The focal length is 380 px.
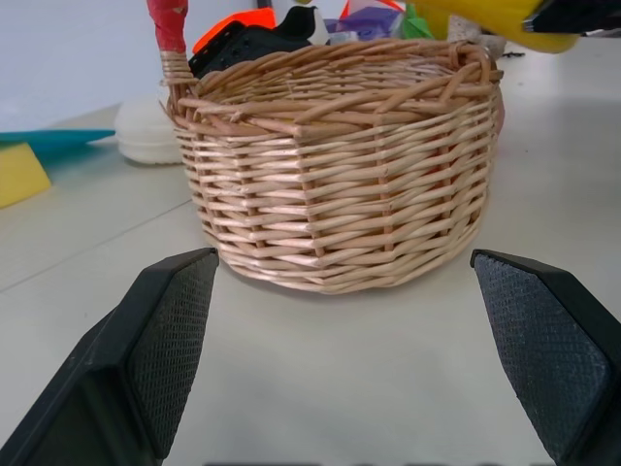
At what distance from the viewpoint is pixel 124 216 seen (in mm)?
335

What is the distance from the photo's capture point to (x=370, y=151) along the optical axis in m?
0.177

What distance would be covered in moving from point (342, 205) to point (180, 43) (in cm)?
12.5

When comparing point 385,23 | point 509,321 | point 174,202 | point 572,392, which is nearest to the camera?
point 572,392

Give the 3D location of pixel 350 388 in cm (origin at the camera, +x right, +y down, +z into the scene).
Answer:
(1.7, 6.8, 16.9)

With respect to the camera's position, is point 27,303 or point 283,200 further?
point 27,303

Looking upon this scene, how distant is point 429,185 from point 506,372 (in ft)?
0.395

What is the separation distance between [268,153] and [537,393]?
140 mm

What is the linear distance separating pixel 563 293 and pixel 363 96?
0.406 ft

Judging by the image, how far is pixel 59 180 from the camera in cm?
42.3

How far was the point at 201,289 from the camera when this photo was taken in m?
0.094

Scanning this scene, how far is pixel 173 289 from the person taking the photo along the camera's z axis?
0.247 feet

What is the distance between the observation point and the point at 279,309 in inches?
8.62

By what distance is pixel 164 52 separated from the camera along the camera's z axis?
20.7 cm

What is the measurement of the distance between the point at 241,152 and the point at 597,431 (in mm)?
163

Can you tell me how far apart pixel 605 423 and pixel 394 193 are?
138 mm

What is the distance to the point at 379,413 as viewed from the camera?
15.7 centimetres

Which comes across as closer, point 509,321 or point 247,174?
point 509,321

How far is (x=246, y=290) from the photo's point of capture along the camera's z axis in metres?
0.235

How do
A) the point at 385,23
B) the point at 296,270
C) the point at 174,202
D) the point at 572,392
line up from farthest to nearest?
the point at 385,23, the point at 174,202, the point at 296,270, the point at 572,392

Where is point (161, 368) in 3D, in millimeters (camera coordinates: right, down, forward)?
(-27, 24, 69)

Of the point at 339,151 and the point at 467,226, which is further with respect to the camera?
the point at 467,226

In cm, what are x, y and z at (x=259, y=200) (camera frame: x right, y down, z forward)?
(-2.6, -1.7, 19.6)
